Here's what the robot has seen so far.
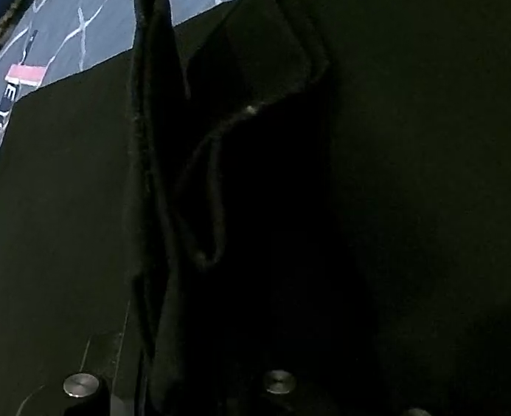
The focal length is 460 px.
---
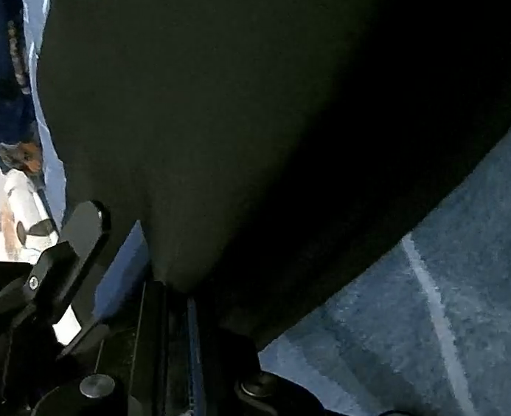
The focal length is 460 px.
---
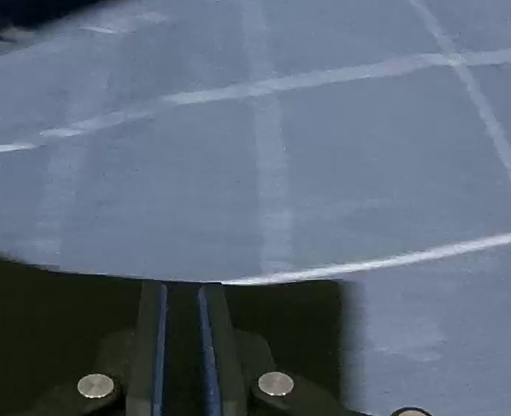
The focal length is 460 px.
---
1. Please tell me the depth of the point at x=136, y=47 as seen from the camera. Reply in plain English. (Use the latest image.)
The point at x=136, y=47 has a depth from the camera of 32.9cm.
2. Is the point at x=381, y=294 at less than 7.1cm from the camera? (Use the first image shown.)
No
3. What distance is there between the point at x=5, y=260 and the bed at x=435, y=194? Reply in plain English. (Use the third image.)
From the point at x=5, y=260 to the bed at x=435, y=194 it is 22.1cm.
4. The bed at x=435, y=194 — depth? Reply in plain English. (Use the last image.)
From the lens, the bed at x=435, y=194 is about 20.7cm away.
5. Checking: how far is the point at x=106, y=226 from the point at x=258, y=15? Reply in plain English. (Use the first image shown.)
The estimated distance from the point at x=258, y=15 to the point at x=106, y=226 is 11.2cm.
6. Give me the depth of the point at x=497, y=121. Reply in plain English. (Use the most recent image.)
The range from the camera to the point at x=497, y=121 is 22.4cm.
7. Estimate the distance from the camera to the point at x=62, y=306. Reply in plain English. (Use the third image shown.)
The point at x=62, y=306 is at a depth of 19.5cm.
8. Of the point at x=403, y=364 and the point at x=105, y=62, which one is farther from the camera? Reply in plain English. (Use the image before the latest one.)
For the point at x=105, y=62 versus the point at x=403, y=364, the deeper object is the point at x=105, y=62.
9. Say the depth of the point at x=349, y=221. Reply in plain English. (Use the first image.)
Seen from the camera, the point at x=349, y=221 lies at a depth of 11.4cm.
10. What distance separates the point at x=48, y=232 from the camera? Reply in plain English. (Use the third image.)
The camera's distance to the point at x=48, y=232 comes out to 23.6cm.
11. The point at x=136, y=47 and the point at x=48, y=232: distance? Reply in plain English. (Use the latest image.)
Between the point at x=136, y=47 and the point at x=48, y=232, the distance is 17.0cm.
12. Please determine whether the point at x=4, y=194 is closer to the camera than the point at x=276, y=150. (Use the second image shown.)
No
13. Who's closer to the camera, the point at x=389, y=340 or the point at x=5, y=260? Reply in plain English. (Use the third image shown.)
Comparing how far the point at x=389, y=340 and the point at x=5, y=260 are from the camera, the nearer is the point at x=389, y=340.
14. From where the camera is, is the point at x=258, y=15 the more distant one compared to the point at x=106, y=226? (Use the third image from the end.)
No
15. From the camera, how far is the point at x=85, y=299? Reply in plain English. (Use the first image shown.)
Along the camera's viewing axis, the point at x=85, y=299 is 19.5cm out.
